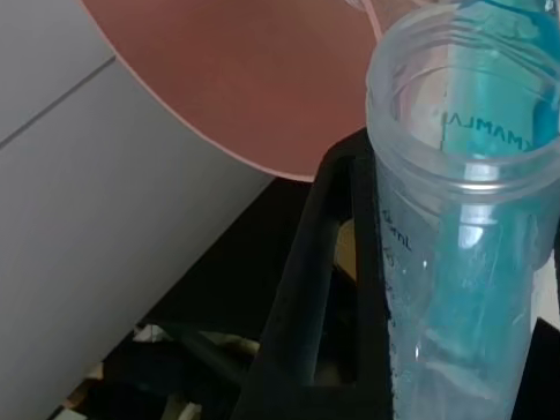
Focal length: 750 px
Comparing the spot at 282,145 and the spot at 238,181, the more distant object is the spot at 238,181.
The camera's distance to the spot at 87,245 comes out to 0.588 m.
The spot at 238,181 and the spot at 413,39 are 0.674 m apart.
Going straight from the spot at 87,245 to the spot at 32,7 covers 0.232 m.
The spot at 32,7 has a depth from the camera of 0.397 m.
